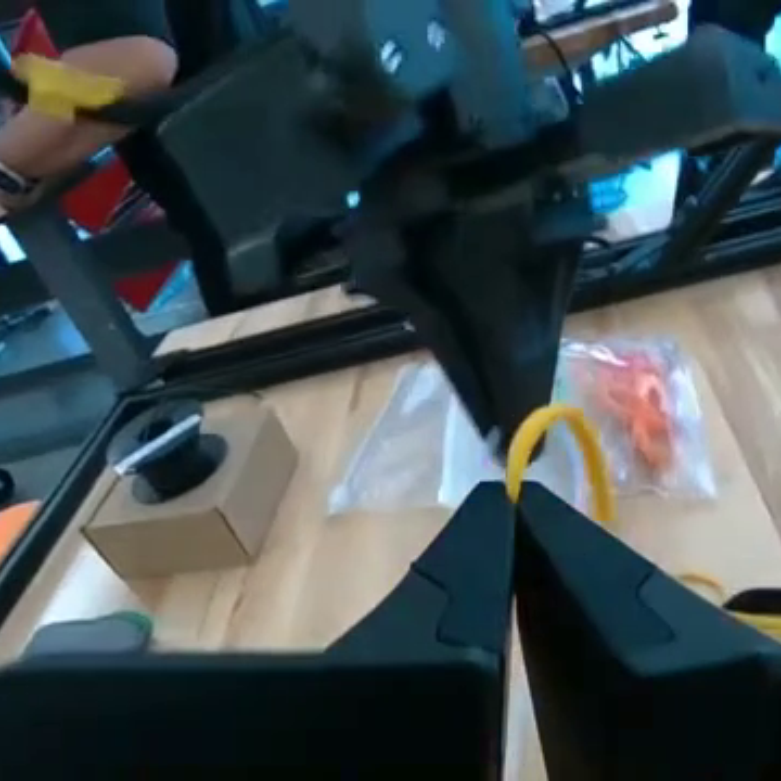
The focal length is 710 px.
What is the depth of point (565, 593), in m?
0.07
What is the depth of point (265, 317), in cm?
75.9
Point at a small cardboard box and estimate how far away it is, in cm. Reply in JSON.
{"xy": [196, 532], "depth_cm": 43.9}
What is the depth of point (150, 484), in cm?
45.1
